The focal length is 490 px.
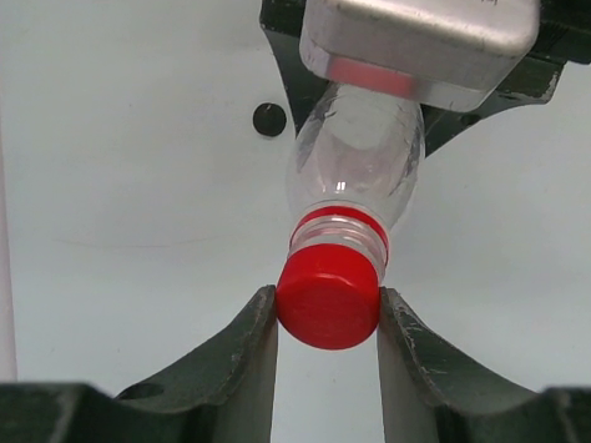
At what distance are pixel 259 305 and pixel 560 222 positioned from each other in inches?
11.83

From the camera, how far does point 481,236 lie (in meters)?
0.374

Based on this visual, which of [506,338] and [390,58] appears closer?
[390,58]

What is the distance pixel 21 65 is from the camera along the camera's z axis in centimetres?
63.2

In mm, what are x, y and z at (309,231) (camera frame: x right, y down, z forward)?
(5, 3, 151)

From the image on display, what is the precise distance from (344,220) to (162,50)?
43.6cm

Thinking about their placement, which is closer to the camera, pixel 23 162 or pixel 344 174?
pixel 344 174

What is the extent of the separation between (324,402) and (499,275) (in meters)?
0.203

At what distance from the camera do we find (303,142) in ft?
0.602

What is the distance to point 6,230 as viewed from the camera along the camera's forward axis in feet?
2.215

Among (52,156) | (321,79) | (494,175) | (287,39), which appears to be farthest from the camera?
(52,156)

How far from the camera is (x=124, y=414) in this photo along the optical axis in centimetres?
4.3

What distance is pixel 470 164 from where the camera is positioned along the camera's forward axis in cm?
37.4

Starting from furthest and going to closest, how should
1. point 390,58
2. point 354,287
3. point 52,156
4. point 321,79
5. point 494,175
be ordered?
point 52,156 → point 494,175 → point 321,79 → point 354,287 → point 390,58

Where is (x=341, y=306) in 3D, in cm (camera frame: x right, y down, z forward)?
(1.3, 2.4, 13.5)

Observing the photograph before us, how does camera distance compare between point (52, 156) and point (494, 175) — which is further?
point (52, 156)

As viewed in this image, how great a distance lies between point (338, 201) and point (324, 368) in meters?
0.325

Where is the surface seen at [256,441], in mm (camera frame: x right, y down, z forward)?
(-8, 47, 103)

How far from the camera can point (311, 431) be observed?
464mm

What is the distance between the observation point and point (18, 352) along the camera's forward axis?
68.6cm

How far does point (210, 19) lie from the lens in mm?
488

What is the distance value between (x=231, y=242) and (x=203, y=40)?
20.1cm

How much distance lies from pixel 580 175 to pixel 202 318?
0.380 m
